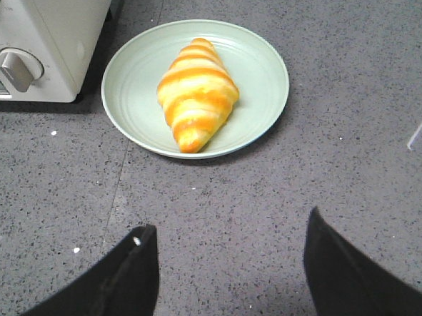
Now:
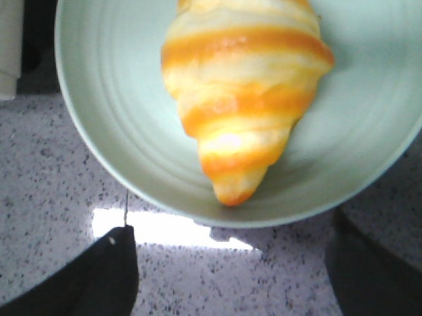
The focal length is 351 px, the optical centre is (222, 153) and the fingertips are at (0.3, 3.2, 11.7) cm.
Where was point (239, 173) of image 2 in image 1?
[193, 129]
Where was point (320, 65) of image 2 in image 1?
[232, 88]
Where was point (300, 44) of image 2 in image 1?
[223, 76]
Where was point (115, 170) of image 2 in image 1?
[128, 134]
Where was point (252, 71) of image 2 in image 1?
[202, 82]
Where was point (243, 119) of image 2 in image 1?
[197, 103]
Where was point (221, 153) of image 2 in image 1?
[185, 119]
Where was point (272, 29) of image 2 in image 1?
[211, 69]
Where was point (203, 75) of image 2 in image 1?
[179, 85]
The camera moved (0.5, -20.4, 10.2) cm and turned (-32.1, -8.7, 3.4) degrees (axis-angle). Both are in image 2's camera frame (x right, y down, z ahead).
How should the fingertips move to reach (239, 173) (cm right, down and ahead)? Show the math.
In image 1: (193, 129)
Lens distortion: small
Without the rotation = (193, 129) rotated by (32.1, 8.7, -3.4) degrees = (239, -102)
Parallax in y = -102 - 173 = -275 px
Pixels from centre = -102 - 153 = -255 px
Depth = (focal length * move down - pixels from centre * move ahead) / parallax = (351 * (-20.4) - (-255) * 10.2) / (-275) = (-7160.4 - (-2601)) / (-275) = -4559.4 / (-275) = 16.6 cm
Right of the camera = (x - centre x) * depth / focal length = (239 - 222) * 16.6 / 351 = 0.8 cm
Down from the camera = (y - centre y) * depth / focal length = (173 - 153) * 16.6 / 351 = 0.9 cm
Offset = (right, down, depth) - fingertips = (0.8, 0.9, 16.6) - (0.3, 3.2, 11.7) = (0.5, -2.3, 4.9) cm
Is that point where the fingertips would close? no
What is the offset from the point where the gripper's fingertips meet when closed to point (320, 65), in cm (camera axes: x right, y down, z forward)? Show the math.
In image 1: (232, 88)
Lens distortion: small
Without the rotation = (232, 88) rotated by (32.1, 8.7, -3.4) degrees = (288, -177)
Parallax in y = -177 - 65 = -242 px
Pixels from centre = -177 - 153 = -330 px
Depth = (focal length * move down - pixels from centre * move ahead) / parallax = (351 * (-20.4) - (-330) * 10.2) / (-242) = (-7160.4 - (-3366)) / (-242) = -3794.4 / (-242) = 15.7 cm
Right of the camera = (x - centre x) * depth / focal length = (320 - 222) * 15.7 / 351 = 4.4 cm
Down from the camera = (y - centre y) * depth / focal length = (65 - 153) * 15.7 / 351 = -3.9 cm
Offset = (right, down, depth) - fingertips = (4.4, -3.9, 15.7) - (0.3, 3.2, 11.7) = (4.1, -7.1, 4.0) cm
Is that point where the fingertips would close? no
